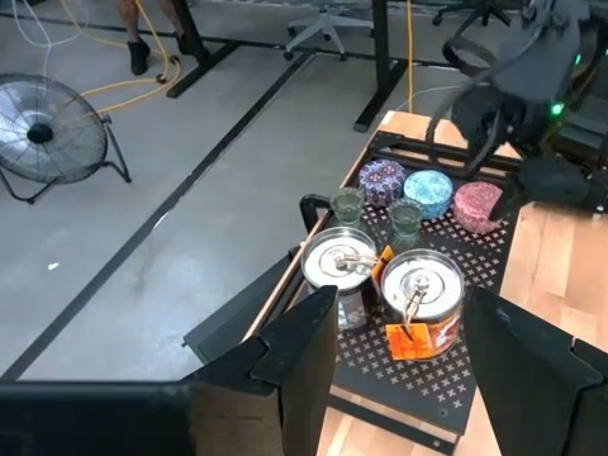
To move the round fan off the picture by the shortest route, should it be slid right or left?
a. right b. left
b
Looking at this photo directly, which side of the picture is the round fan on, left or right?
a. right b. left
b
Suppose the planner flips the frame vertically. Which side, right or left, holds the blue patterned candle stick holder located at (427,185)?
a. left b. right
b
